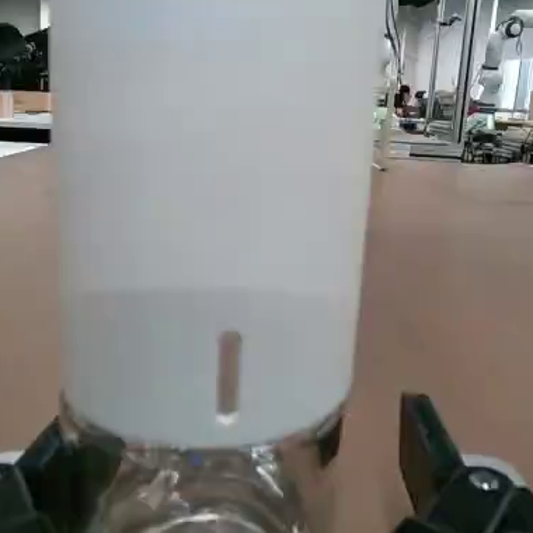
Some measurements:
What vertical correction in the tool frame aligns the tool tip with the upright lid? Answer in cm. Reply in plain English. Moving 7.4 cm up aligns it.
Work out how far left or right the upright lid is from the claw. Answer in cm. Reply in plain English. Approximately 0.2 cm left.
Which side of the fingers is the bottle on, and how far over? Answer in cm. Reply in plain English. It comes to 0.9 cm left.
